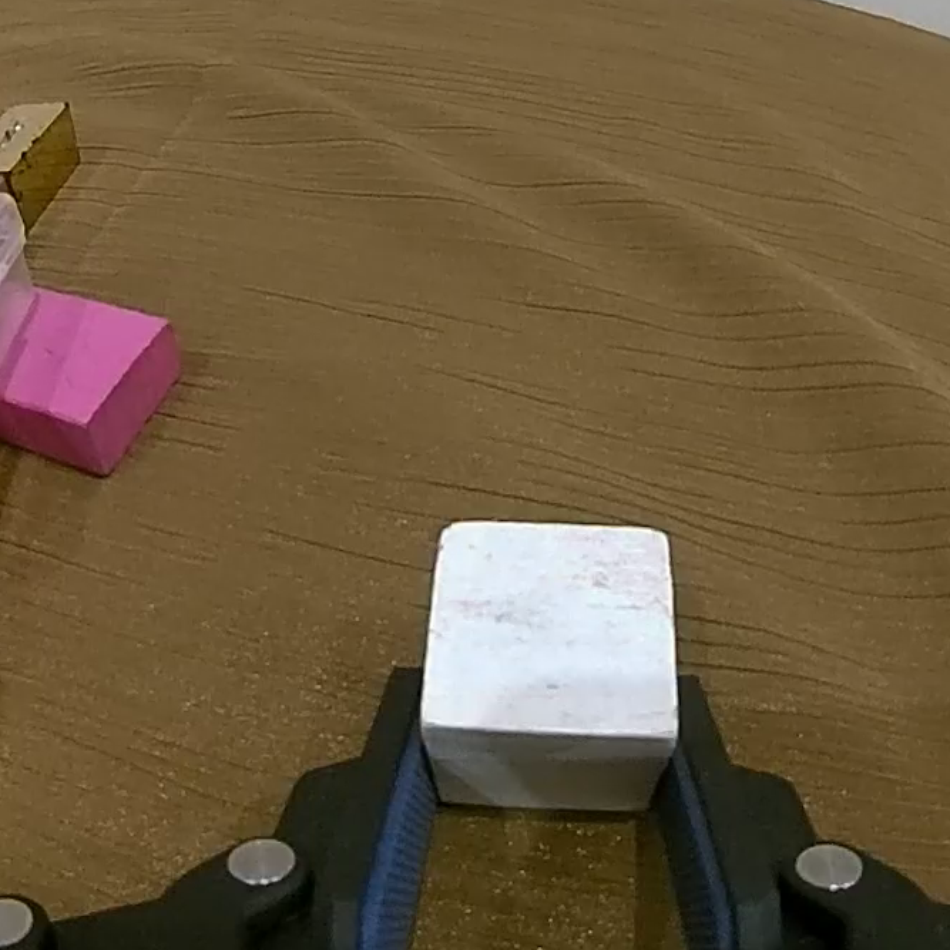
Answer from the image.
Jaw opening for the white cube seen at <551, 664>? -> Approximately 3.1 cm.
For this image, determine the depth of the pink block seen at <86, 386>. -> Approximately 14.3 cm.
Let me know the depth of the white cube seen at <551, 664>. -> Approximately 10.2 cm.
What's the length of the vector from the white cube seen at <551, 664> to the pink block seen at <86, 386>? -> Approximately 10.1 cm.
